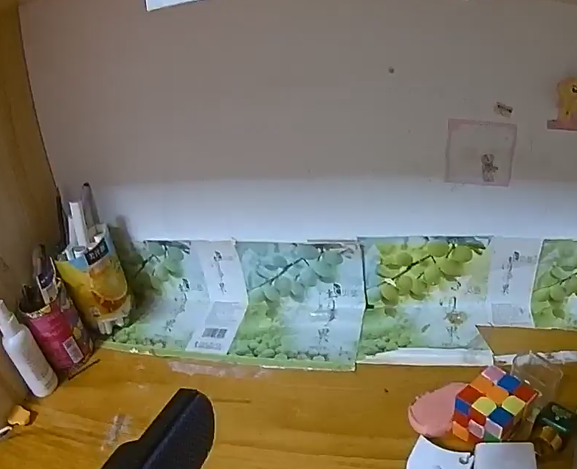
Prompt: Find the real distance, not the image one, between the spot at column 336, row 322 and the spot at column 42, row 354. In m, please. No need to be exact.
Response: 0.39 metres

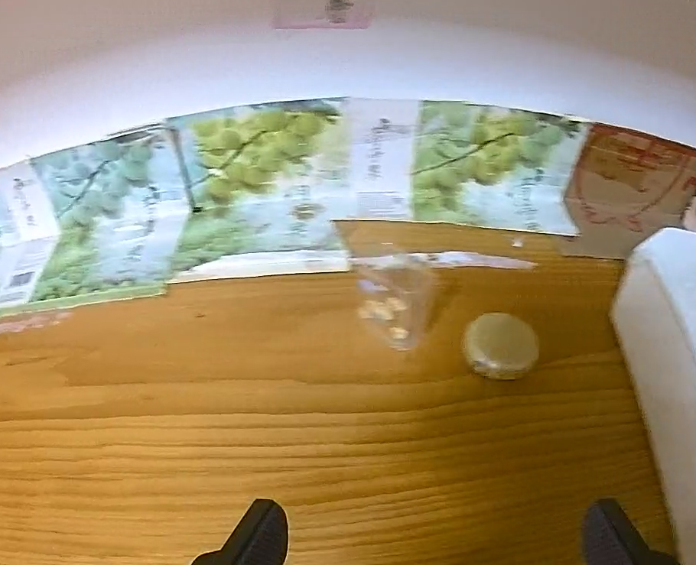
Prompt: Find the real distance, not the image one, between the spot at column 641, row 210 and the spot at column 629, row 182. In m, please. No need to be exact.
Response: 0.05 metres

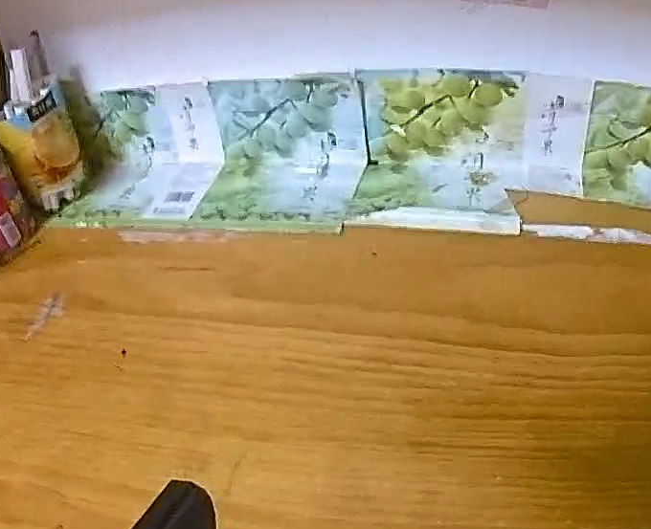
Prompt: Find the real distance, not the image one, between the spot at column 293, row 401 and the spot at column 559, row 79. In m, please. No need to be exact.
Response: 0.35 metres

